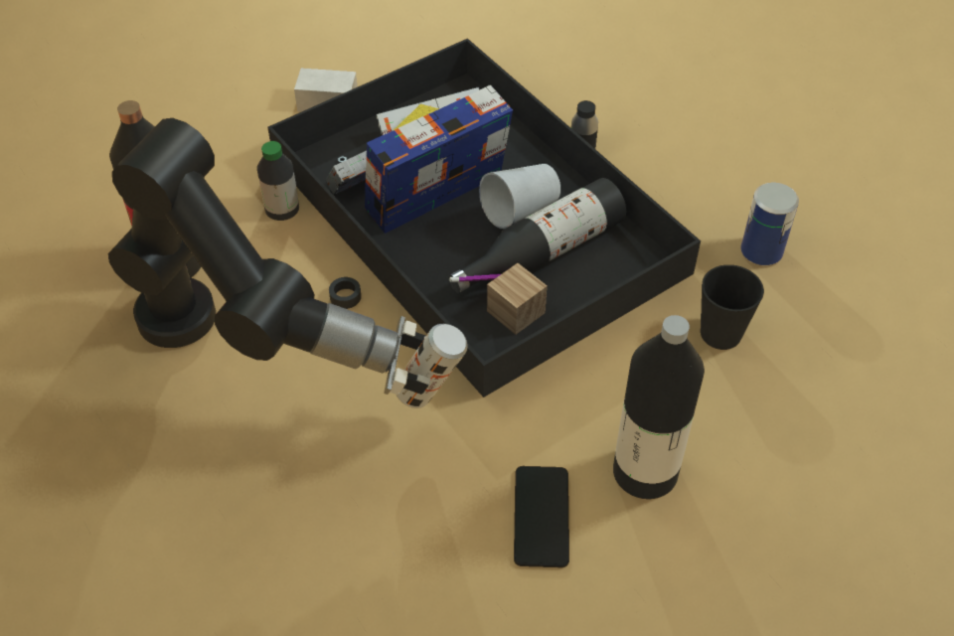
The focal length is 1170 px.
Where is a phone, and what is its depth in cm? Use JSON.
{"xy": [542, 517], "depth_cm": 152.5}
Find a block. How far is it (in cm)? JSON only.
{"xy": [321, 85], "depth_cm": 201.2}
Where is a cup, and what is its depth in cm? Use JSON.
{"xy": [730, 295], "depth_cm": 171.3}
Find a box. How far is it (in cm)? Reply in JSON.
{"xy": [435, 158], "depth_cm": 177.5}
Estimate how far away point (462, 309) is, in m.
1.756
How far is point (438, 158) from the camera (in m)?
1.780
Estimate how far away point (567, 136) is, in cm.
191.8
